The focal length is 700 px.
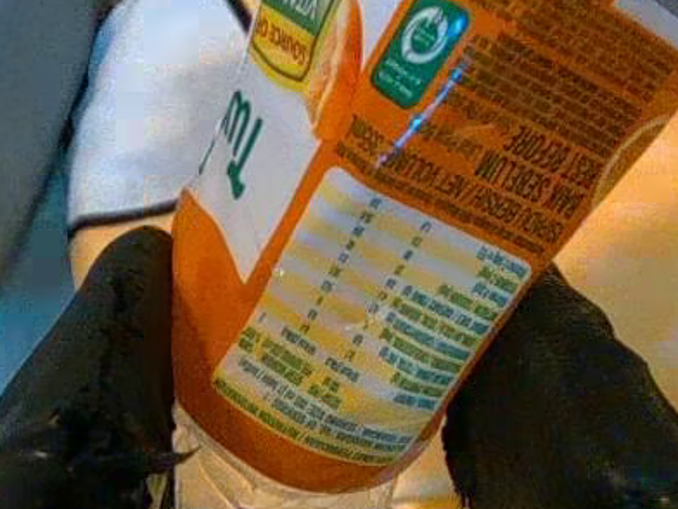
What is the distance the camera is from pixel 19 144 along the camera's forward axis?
10.22 inches

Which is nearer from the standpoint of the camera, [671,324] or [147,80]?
[671,324]

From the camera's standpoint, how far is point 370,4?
0.061 m

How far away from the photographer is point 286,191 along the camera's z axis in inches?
2.64

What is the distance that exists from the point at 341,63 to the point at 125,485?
4.3cm

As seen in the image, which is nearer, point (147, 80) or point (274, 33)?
point (274, 33)

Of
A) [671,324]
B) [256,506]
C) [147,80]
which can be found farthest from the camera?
[147,80]

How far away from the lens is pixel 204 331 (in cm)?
7.7

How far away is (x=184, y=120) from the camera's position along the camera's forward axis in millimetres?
263

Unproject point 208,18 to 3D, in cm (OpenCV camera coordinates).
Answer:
(-5.2, -9.4, 27.0)

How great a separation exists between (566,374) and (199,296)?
0.038m

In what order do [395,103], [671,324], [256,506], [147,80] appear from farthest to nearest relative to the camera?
1. [147,80]
2. [671,324]
3. [256,506]
4. [395,103]

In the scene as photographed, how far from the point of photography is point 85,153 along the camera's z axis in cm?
26.5

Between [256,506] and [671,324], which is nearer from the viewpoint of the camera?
[256,506]

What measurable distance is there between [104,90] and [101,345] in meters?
0.225

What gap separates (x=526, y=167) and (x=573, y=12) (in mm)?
13

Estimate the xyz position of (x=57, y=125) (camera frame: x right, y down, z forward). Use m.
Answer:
(-0.118, -0.054, 0.281)

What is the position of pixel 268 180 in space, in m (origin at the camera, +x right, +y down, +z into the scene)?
(-0.007, -0.007, 0.068)

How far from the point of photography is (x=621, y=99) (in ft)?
0.208

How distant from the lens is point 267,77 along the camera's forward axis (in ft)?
0.226

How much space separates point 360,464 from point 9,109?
0.745 feet

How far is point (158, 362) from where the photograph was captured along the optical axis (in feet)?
0.238
